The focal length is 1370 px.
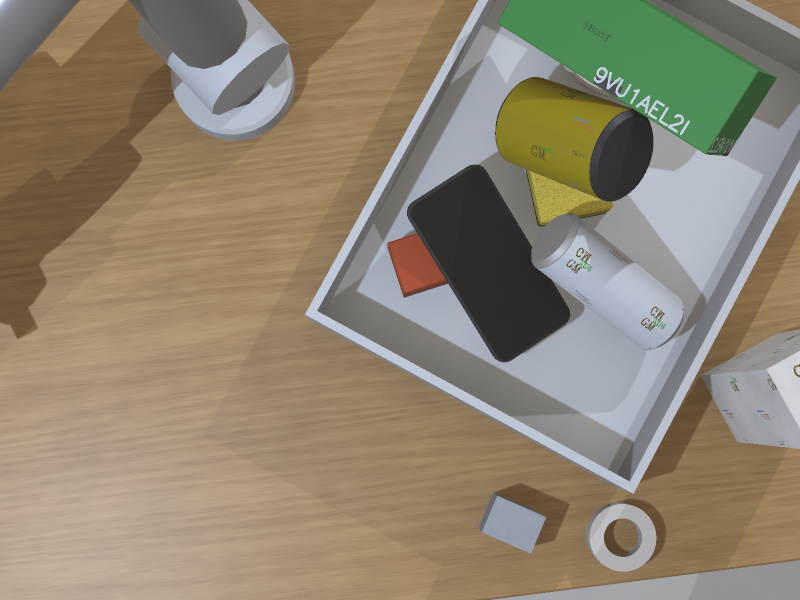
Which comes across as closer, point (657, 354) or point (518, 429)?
point (518, 429)

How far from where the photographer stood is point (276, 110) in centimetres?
116.1

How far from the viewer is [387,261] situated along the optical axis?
46.54 inches

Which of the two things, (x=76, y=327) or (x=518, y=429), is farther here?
(x=76, y=327)

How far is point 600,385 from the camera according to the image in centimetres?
117.4

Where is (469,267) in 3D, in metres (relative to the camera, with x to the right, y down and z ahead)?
(0.057, -0.027, 1.130)

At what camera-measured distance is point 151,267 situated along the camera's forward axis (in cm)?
118.4

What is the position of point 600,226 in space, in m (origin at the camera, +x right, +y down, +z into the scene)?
(0.173, -0.064, 1.185)

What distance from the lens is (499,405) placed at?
1.173 m

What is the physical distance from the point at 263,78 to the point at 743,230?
0.434 meters

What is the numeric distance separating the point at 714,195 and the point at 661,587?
82.6cm

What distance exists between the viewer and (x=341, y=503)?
3.836 feet

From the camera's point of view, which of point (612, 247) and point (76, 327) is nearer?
point (612, 247)

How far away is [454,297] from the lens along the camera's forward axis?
118.0cm

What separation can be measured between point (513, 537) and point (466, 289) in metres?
0.207

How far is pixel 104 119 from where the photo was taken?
1194mm

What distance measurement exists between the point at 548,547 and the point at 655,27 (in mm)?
442

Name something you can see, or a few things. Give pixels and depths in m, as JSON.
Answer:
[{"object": "can", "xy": [574, 138], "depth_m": 1.051}]
